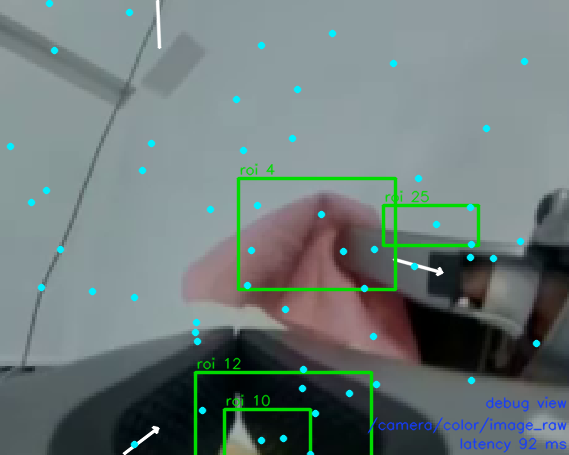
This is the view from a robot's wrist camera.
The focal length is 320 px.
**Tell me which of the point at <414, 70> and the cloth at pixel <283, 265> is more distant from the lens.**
the point at <414, 70>

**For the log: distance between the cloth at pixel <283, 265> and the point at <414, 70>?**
about 52 centimeters

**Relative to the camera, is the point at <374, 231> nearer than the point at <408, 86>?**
yes

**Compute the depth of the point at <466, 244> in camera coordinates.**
about 14 centimeters

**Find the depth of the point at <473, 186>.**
about 47 centimeters

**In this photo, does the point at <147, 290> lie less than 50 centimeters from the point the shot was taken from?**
no

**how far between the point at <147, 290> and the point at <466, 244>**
about 77 centimeters

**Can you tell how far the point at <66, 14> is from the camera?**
about 57 centimeters

